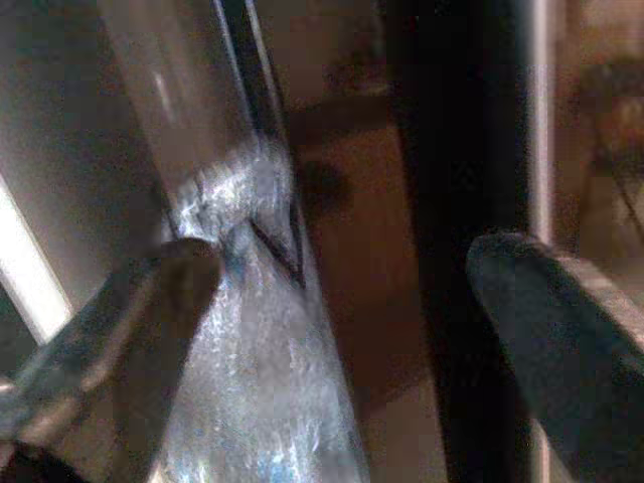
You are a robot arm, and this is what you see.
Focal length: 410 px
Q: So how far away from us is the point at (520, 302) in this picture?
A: Roughly 3.2 inches.
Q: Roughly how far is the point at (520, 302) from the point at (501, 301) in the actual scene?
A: Roughly 0.3 inches.
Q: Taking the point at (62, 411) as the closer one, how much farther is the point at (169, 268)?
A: Roughly 1.0 inches.
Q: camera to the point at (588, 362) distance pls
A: Roughly 2.5 inches.
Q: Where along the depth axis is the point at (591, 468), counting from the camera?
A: Roughly 2.6 inches.
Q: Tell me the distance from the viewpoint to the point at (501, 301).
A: Roughly 3.4 inches.
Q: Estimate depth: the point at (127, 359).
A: Roughly 2.4 inches.
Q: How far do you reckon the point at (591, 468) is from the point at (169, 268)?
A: Roughly 3.1 inches.
